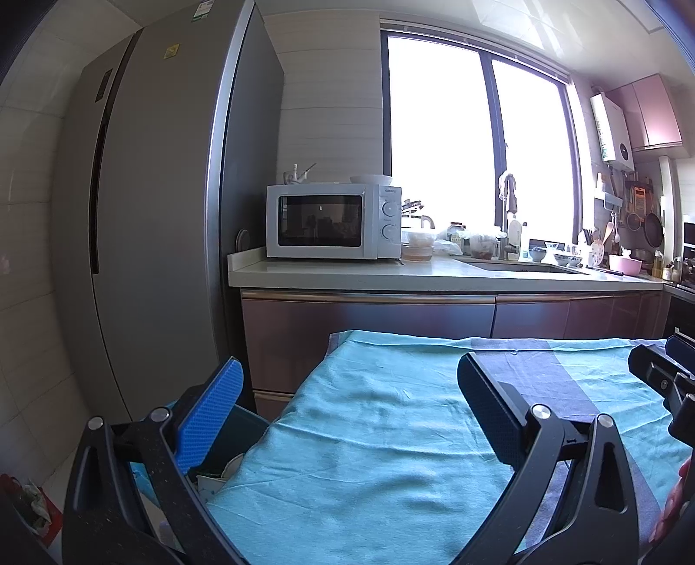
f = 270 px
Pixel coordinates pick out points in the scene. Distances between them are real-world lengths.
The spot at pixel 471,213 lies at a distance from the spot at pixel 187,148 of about 52 inches.
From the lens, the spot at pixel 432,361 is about 15 inches away.
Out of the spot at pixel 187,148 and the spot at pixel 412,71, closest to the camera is the spot at pixel 187,148.
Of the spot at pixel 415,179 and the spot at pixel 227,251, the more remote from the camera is the spot at pixel 415,179.
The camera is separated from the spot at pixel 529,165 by 49 inches.
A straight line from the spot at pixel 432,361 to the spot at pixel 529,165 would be 61 inches long.
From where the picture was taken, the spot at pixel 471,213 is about 51 inches away.
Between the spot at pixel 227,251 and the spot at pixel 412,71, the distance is 54 inches.
